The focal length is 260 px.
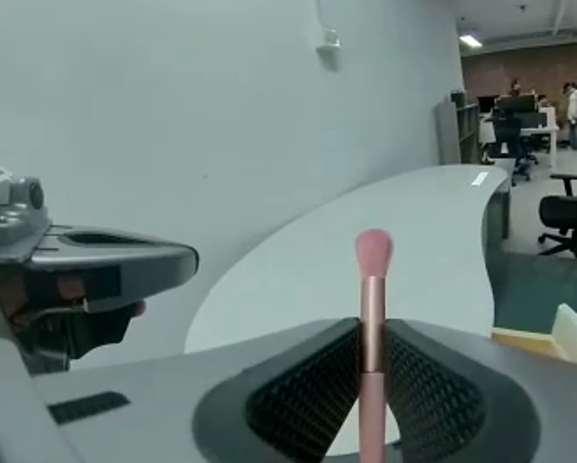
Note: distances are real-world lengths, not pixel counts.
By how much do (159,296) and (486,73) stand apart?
613.5 centimetres

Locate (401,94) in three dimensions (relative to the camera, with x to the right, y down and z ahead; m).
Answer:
(0.566, -0.723, 1.196)

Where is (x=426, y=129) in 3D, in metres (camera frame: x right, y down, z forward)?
(0.841, -0.636, 1.432)

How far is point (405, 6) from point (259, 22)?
110.0cm

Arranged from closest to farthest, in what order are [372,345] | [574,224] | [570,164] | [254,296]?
[372,345], [254,296], [574,224], [570,164]

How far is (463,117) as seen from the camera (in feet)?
4.946

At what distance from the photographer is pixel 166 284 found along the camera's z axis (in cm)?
18.8

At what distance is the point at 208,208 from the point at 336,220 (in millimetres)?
356

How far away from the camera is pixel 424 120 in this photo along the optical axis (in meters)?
1.410

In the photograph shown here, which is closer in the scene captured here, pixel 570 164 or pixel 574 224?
pixel 574 224

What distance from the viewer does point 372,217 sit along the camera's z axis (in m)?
0.743

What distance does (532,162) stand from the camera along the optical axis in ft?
10.748

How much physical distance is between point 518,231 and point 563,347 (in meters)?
2.308

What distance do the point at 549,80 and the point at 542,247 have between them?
4.487 m

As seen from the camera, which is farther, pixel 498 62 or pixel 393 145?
pixel 498 62

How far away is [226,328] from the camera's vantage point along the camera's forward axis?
0.496m

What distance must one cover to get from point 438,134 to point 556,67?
4907 millimetres

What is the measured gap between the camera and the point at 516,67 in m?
3.339

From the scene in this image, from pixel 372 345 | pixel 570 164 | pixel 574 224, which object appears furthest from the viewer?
pixel 570 164

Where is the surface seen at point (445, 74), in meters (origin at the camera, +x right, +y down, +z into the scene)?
(1.152, -1.205, 1.577)

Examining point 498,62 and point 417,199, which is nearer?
point 417,199

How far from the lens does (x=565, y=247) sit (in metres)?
1.332

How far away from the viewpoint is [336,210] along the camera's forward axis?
2.831 ft
